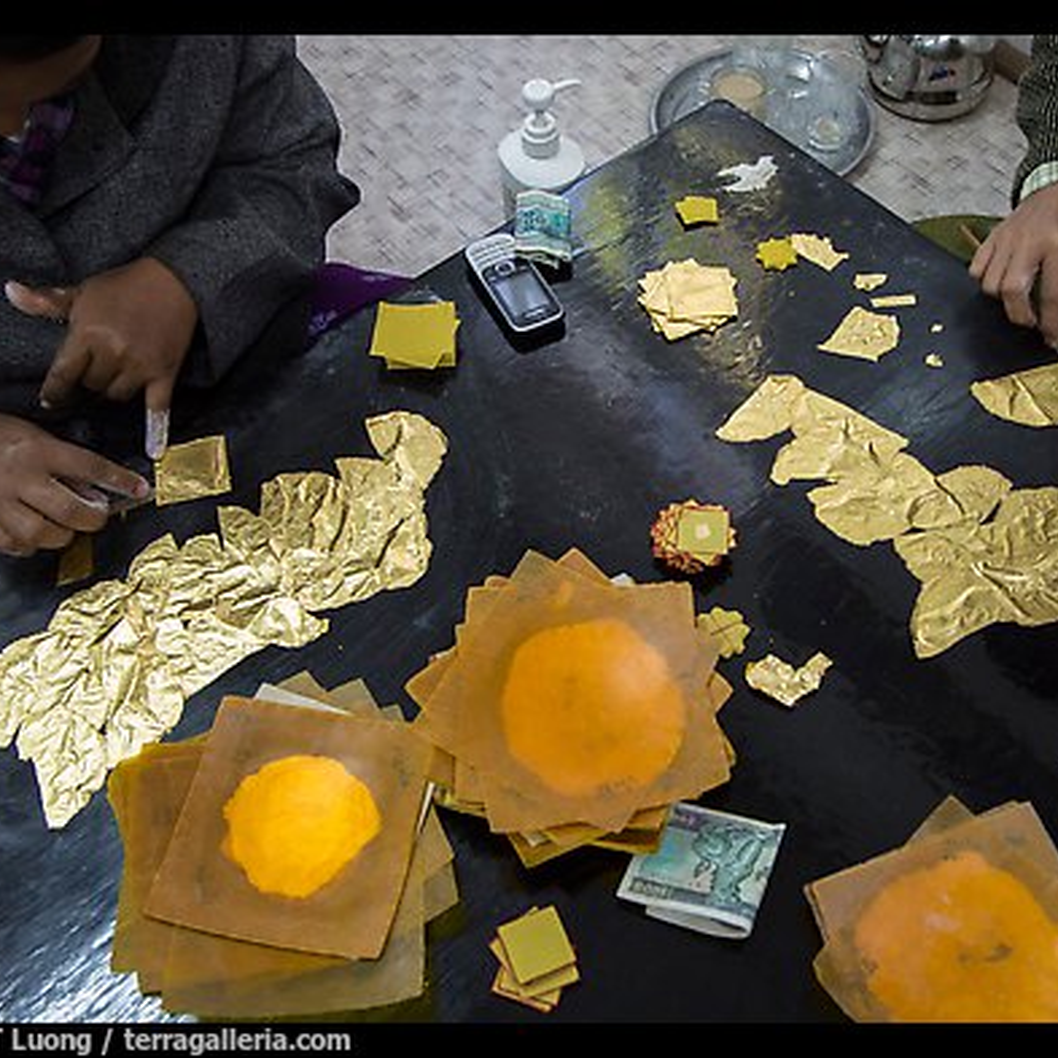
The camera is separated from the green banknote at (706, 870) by 96.7 cm.
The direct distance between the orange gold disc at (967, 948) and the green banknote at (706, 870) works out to 15.3 cm.
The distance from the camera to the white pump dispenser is 157.1 cm.
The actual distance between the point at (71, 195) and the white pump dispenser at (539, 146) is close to 56.7 cm.
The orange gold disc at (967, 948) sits 93.7 cm from the camera.
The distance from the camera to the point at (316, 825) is 97.9 cm.
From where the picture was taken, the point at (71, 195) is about 110.5 cm away.
